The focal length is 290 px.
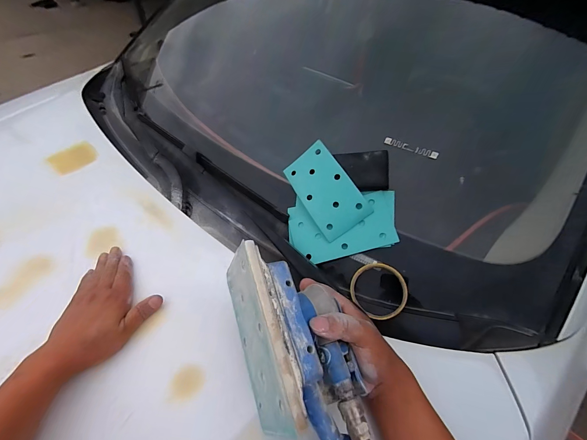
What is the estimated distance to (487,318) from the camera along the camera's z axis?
0.459m

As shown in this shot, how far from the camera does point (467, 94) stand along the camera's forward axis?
0.876 meters

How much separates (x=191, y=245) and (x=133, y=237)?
0.108m

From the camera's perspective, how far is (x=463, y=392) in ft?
1.464

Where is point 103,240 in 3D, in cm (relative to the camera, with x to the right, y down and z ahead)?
(-35.9, 3.9, 54.2)

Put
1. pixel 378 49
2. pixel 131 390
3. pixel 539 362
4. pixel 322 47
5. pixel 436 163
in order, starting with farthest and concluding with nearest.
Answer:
1. pixel 322 47
2. pixel 378 49
3. pixel 436 163
4. pixel 539 362
5. pixel 131 390

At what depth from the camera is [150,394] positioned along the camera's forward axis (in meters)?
0.370

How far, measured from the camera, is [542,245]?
47.7 centimetres

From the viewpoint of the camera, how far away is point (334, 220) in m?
0.529

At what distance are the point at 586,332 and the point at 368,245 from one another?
37.9cm

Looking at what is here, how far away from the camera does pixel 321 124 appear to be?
1.246 m

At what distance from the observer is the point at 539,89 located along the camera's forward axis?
68.1 centimetres

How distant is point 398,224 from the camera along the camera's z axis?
105.7 centimetres

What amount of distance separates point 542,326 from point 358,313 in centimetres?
32.6

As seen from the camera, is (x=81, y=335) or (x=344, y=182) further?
(x=344, y=182)

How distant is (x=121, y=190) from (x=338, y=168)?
49.1 centimetres

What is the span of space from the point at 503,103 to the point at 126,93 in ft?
3.948

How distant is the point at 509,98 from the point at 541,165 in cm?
24.5

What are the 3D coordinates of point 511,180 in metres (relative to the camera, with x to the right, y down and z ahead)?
(0.540, -0.099, 0.700)

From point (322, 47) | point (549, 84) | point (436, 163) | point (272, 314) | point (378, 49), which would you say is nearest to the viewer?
point (272, 314)

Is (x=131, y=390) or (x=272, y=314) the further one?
(x=131, y=390)

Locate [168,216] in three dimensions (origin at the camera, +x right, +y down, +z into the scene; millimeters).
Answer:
(-250, -7, 576)
